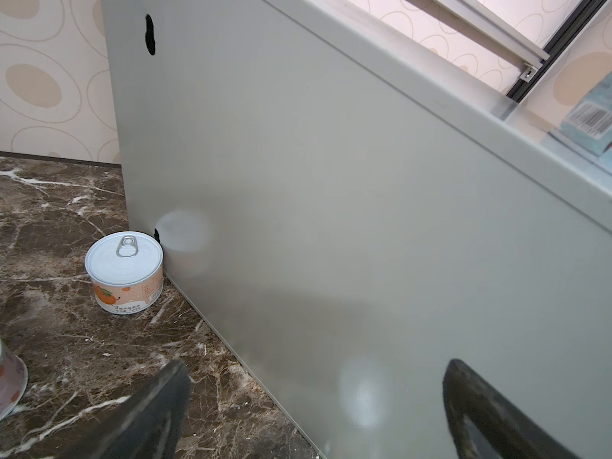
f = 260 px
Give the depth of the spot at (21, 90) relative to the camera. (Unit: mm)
400 mm
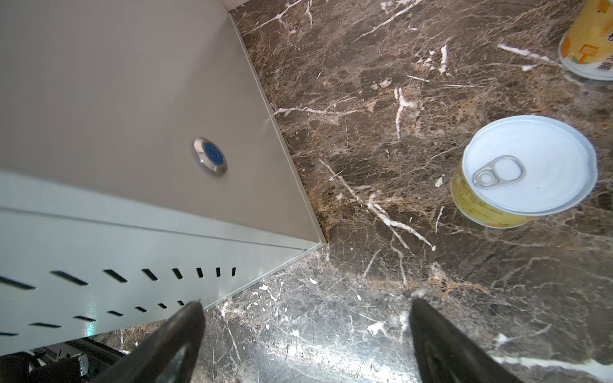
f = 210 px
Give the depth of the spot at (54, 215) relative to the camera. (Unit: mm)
74 mm
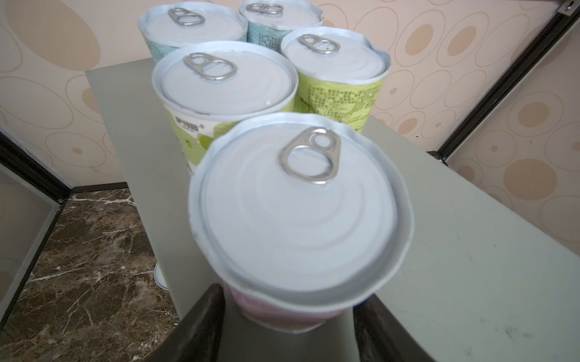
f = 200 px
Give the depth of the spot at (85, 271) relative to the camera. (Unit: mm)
418 mm
